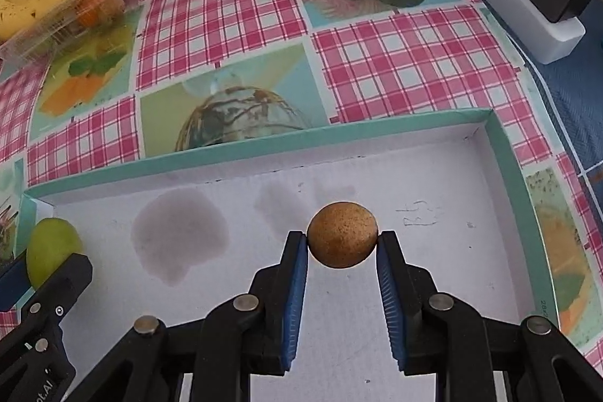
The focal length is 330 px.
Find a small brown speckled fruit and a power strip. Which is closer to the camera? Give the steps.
Small brown speckled fruit: pixel (343, 235), depth ≈ 11.3 cm
Power strip: pixel (522, 4), depth ≈ 19.3 cm
Compare the depths: 11.3 < 19.3
Closer to the camera: small brown speckled fruit
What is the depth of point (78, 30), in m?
0.21
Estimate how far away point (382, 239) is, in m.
0.11
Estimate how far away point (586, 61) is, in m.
0.20
